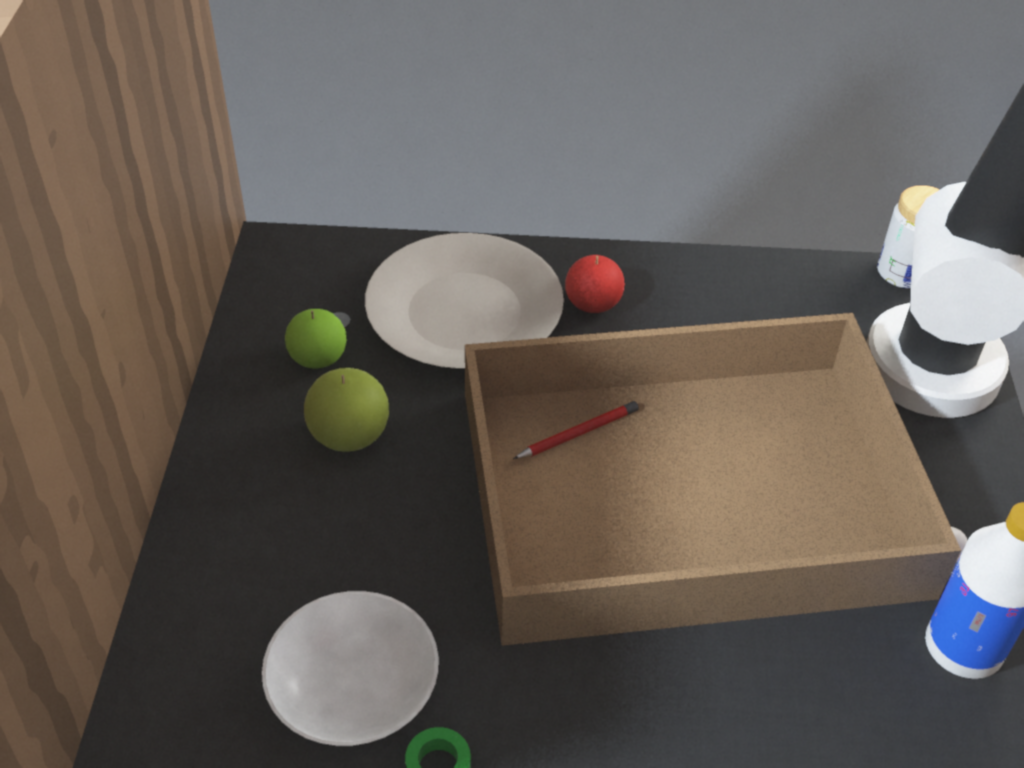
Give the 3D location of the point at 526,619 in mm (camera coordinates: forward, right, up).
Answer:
(1089, 12, -202)

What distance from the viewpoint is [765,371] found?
52.70 inches

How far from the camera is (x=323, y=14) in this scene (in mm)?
3380

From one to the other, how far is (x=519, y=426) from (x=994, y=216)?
49.1 cm

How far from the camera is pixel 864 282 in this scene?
144.9 centimetres

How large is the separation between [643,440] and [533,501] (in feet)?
0.448

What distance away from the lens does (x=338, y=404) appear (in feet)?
3.971

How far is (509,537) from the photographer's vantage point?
46.87 inches

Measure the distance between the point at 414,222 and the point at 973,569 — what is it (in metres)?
1.935

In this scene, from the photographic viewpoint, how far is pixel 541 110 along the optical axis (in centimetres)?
309.7

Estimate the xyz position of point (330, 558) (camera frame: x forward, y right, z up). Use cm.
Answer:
(117.4, -16.7, -16.1)

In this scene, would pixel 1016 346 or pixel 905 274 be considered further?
pixel 1016 346

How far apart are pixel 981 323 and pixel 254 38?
2.500 meters

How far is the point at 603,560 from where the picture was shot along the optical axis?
1.174 metres

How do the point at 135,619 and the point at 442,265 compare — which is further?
the point at 442,265

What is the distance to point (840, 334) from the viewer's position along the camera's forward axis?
131.2 cm

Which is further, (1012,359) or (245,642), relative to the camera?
(1012,359)
